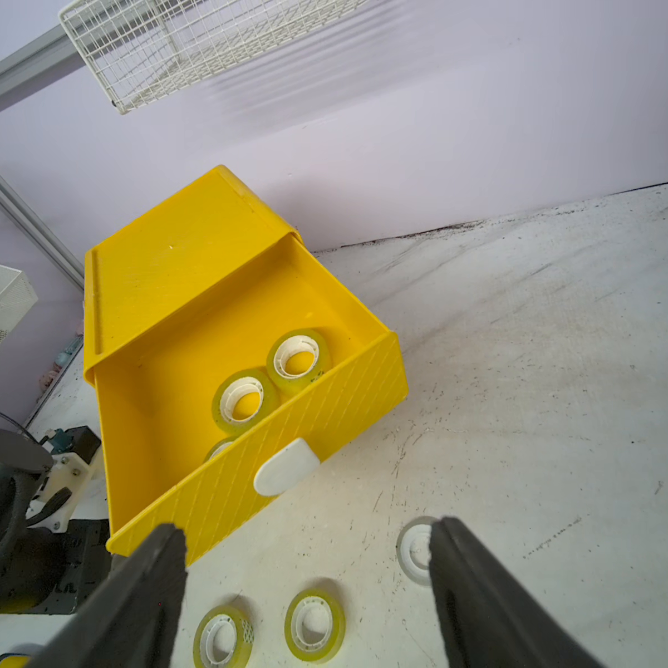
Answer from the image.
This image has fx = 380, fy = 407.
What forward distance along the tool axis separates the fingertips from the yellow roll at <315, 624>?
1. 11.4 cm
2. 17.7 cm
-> 1. 11.4 cm
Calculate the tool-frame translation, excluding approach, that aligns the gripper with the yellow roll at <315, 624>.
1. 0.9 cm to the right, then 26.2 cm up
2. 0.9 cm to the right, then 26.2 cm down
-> 2. 0.9 cm to the right, then 26.2 cm down
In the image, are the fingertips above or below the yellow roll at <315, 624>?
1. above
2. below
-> 1. above
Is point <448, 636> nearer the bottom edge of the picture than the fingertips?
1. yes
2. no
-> 1. yes
